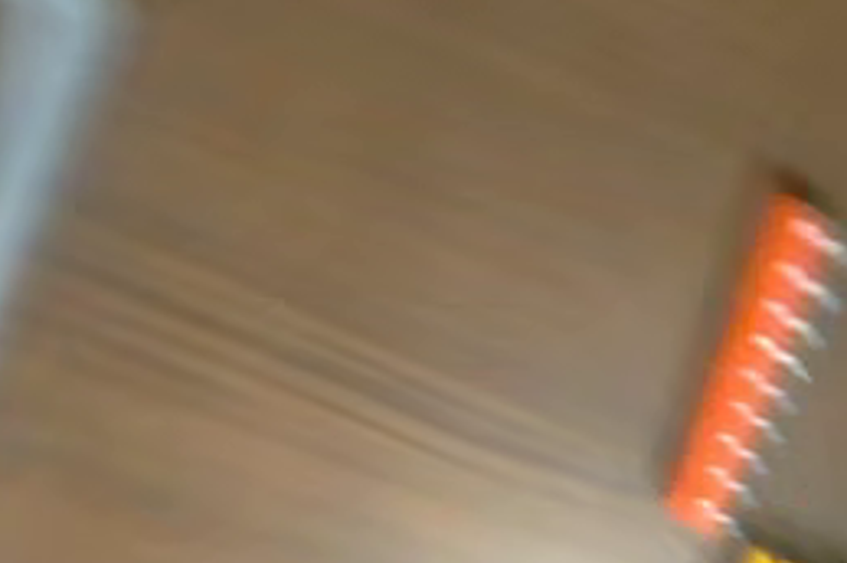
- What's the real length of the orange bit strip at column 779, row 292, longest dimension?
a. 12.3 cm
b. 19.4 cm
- a
